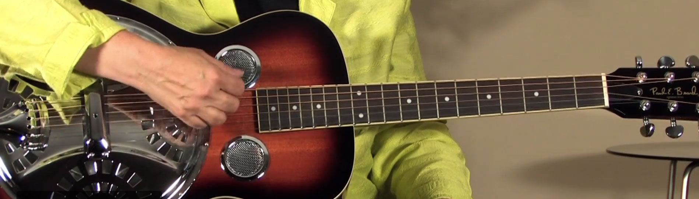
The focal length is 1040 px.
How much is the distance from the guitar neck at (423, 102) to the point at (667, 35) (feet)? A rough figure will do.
2 feet
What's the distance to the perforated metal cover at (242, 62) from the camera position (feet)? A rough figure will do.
4 feet
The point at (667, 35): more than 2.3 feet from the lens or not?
Yep
